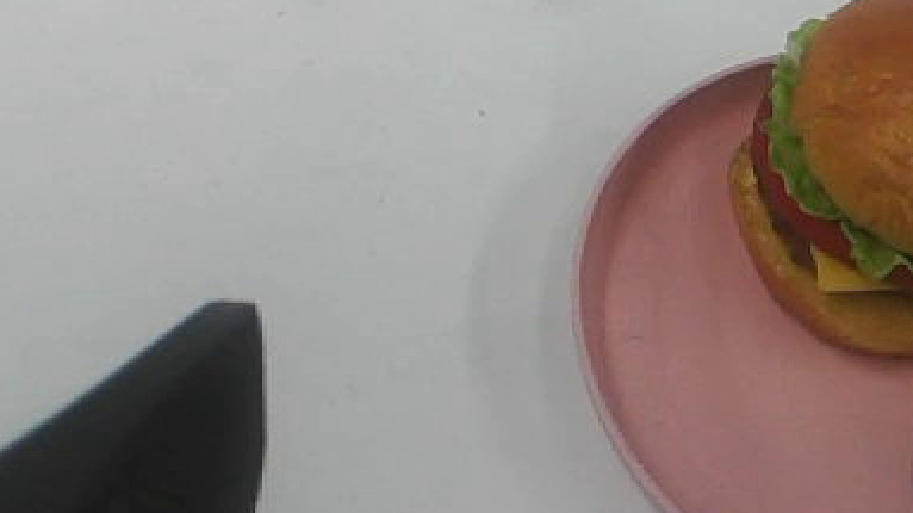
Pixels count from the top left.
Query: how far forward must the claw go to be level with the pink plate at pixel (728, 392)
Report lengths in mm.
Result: about 213 millimetres
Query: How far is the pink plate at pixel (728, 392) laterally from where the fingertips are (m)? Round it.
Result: right 0.04 metres
